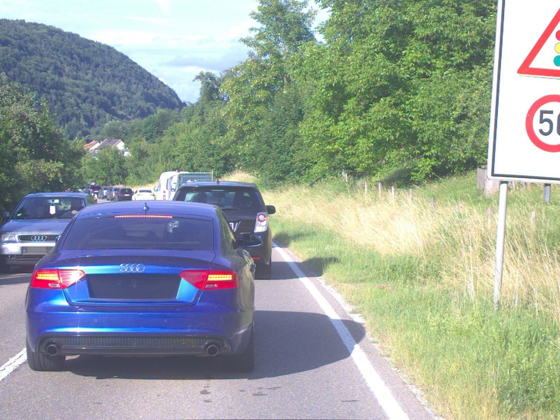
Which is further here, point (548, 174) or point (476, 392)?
point (548, 174)

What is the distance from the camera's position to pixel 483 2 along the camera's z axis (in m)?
48.5

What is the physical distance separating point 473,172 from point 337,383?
42.5 m

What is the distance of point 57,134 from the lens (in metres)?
49.6

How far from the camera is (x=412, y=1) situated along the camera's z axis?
50.4 metres

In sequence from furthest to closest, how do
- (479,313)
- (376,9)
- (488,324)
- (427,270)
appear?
(376,9) > (427,270) > (479,313) > (488,324)

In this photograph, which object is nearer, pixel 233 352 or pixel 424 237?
pixel 233 352

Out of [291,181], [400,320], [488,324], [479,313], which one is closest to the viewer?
[488,324]

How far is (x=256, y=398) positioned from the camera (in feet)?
28.4

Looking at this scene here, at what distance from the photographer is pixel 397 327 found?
12520 millimetres

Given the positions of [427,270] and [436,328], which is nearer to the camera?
[436,328]

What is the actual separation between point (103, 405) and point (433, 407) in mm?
2331

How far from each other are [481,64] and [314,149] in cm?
1483

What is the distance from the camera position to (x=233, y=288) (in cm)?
889

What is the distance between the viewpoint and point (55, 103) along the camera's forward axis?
49.7 meters

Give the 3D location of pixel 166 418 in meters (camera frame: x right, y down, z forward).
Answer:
(-0.75, 1.37, 7.95)

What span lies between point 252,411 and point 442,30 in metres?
40.7

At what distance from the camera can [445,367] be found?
380 inches

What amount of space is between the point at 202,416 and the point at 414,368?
262 cm

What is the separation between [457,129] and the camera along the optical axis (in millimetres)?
46607

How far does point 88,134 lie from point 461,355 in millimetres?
48678

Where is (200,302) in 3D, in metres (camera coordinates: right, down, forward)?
(-0.58, 0.67, 8.80)

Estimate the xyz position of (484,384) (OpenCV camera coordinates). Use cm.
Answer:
(145, 123, 855)
